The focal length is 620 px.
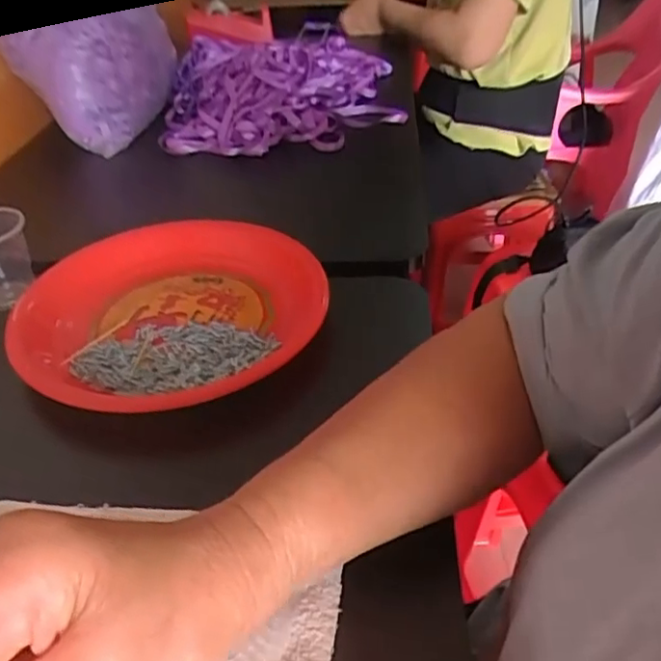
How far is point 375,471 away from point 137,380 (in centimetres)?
21.2

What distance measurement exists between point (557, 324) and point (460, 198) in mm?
882

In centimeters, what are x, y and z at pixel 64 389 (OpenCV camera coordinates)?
(-16.6, 3.7, 38.9)

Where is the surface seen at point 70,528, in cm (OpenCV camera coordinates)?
(-7.7, 5.9, 18.5)

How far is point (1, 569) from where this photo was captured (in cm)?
17.3

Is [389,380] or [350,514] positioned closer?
[350,514]

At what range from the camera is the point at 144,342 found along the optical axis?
45.0 centimetres

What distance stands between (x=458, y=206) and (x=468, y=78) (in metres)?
0.23

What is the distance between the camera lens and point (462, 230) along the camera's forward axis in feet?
4.01

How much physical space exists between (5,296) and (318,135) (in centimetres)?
40.0

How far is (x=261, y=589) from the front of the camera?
0.22 metres

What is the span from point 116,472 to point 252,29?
0.77m

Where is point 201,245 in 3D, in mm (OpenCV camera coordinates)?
(-111, -74, 538)

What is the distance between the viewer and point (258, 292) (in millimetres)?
502

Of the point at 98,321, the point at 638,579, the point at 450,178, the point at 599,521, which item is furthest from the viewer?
the point at 450,178

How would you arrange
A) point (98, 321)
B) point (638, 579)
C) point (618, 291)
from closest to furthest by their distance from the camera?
point (638, 579) → point (618, 291) → point (98, 321)

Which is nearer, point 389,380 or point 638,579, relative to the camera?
point 638,579

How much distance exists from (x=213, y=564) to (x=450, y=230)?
3.481ft

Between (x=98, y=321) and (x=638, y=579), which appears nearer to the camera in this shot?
(x=638, y=579)

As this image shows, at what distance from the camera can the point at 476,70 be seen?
3.344 ft

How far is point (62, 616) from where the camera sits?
176 mm

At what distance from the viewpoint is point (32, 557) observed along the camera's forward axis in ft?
0.58

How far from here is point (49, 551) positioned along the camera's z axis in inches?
6.99
